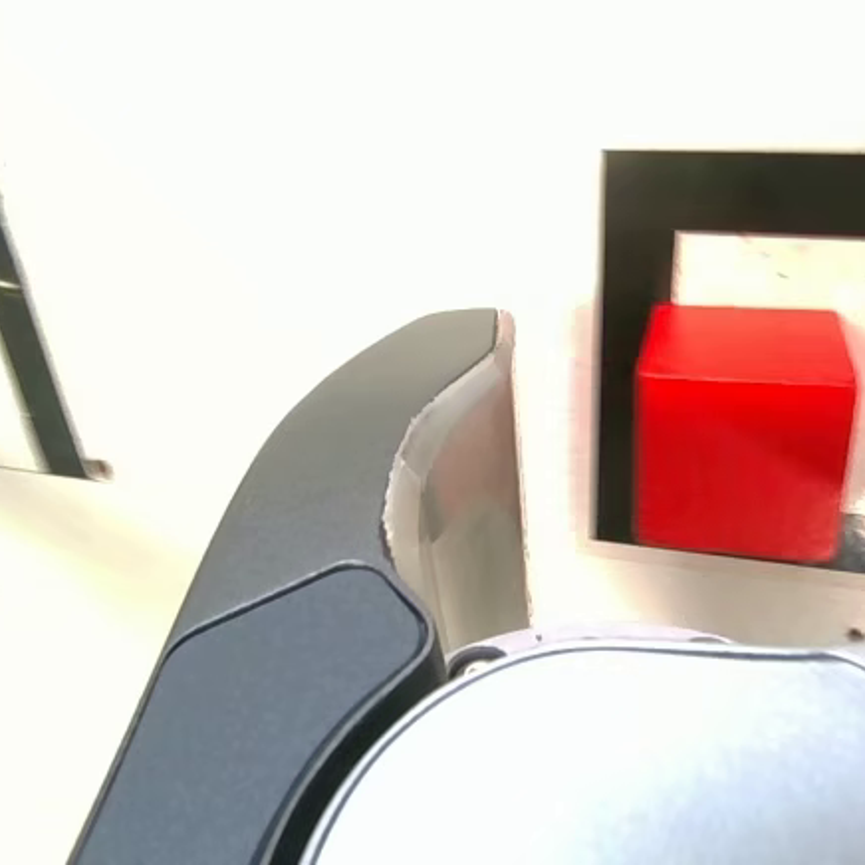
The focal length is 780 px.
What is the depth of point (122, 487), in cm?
25.8
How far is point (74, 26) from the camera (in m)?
0.19
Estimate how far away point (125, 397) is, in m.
0.24
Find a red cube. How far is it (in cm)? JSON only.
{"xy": [742, 389], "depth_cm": 14.6}
